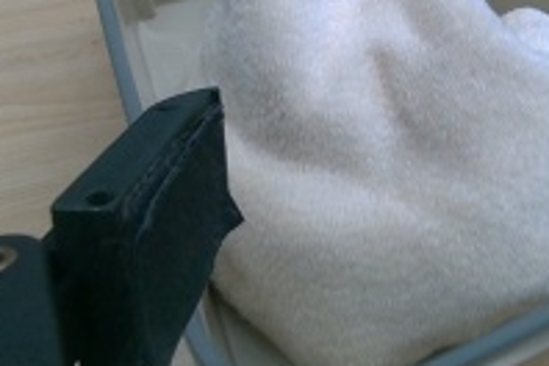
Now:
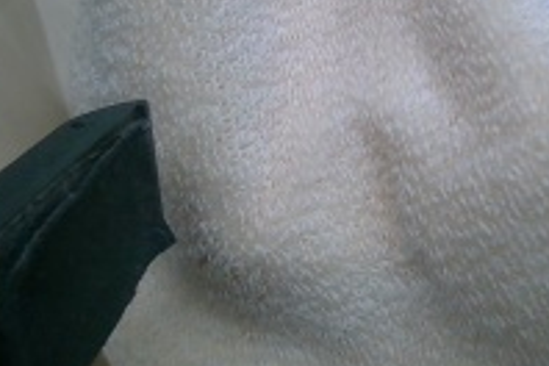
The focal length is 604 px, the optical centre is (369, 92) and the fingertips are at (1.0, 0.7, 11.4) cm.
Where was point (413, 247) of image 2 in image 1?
[399, 107]
